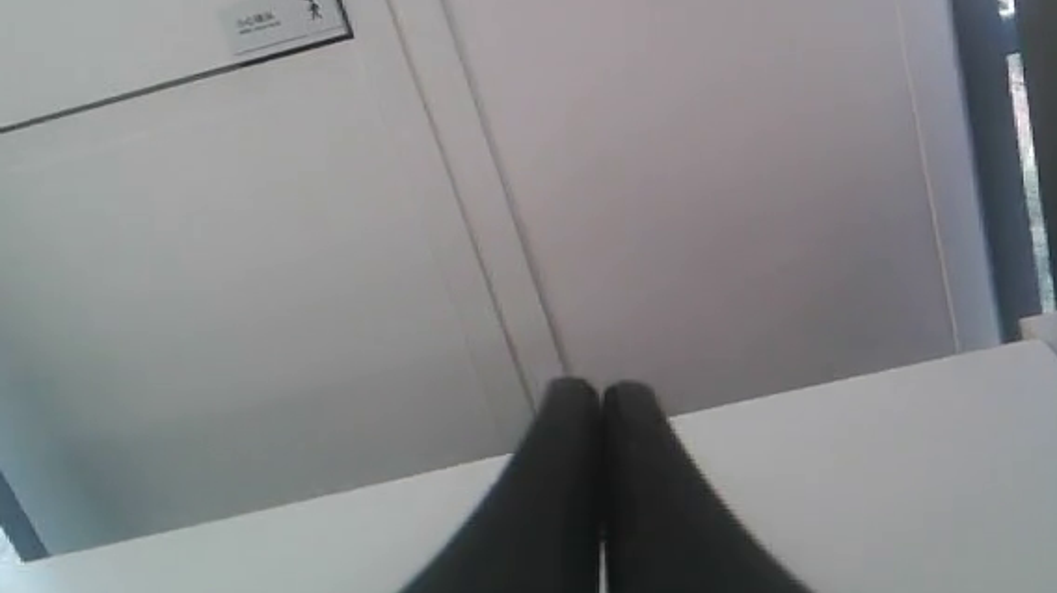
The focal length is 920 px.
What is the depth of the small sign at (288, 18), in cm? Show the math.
Real size ≈ 15.3 cm
Edge pixels: (228, 36), (337, 5)
Size in the image = √((337 − 228)² + (36 − 5)²) = 113 px
Distance = focal length × real size ÷ size in the image = 920 × 15.3 ÷ 113 = 124.6 cm
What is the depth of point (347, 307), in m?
1.316
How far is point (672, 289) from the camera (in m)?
1.276
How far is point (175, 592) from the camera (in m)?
0.827
